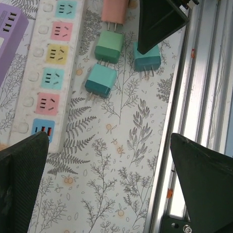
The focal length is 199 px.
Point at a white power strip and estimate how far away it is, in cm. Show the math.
Position in the image: (55, 65)
Endpoints: (26, 63), (72, 71)
Apparent span = √((72 - 26)² + (71 - 63)²) = 47 px
True span ≈ 7.7 cm
Depth = focal length × true span / apparent span = 199 × 7.7 / 47 = 32.6 cm
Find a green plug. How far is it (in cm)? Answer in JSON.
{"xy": [108, 45], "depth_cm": 32.8}
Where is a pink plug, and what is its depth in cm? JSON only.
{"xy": [116, 10], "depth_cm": 33.3}
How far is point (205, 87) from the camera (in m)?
0.340
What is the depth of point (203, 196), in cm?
9.5
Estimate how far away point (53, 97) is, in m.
0.312
